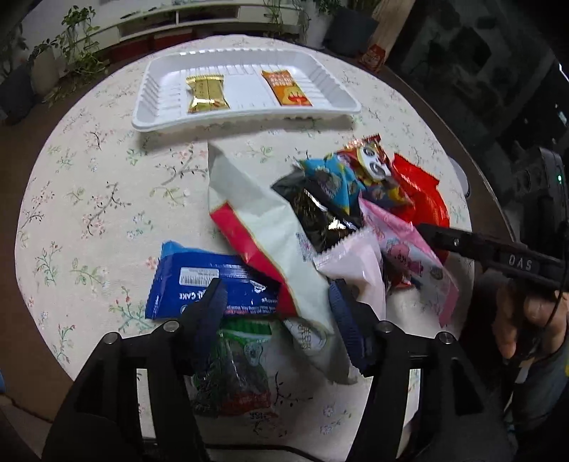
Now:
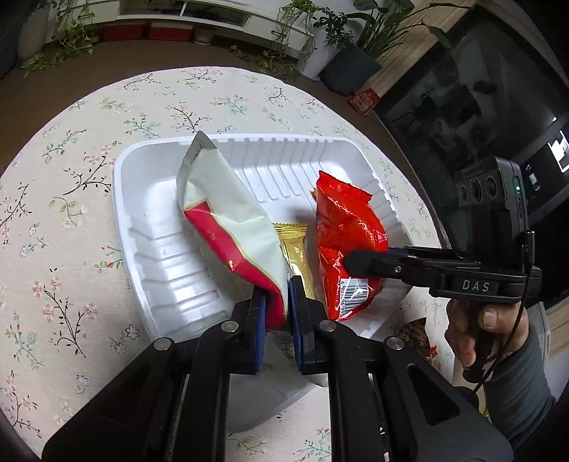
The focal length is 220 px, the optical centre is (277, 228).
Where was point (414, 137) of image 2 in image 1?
[432, 84]
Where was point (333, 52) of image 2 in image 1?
[328, 19]
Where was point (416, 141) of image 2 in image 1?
[436, 88]
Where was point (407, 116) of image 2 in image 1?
[420, 65]
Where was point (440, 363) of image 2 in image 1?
hidden
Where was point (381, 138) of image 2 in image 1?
[399, 89]
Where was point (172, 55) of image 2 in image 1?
hidden
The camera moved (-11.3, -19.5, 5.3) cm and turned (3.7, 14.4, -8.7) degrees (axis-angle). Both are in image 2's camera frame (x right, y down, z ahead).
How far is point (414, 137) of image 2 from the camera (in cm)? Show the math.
Same point in image 1: (432, 84)
Lens distortion: too large to triangulate
Depth ≈ 216.8 cm
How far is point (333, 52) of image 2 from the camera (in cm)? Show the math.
Same point in image 1: (328, 19)
Lens distortion: too large to triangulate
Depth ≈ 156.3 cm
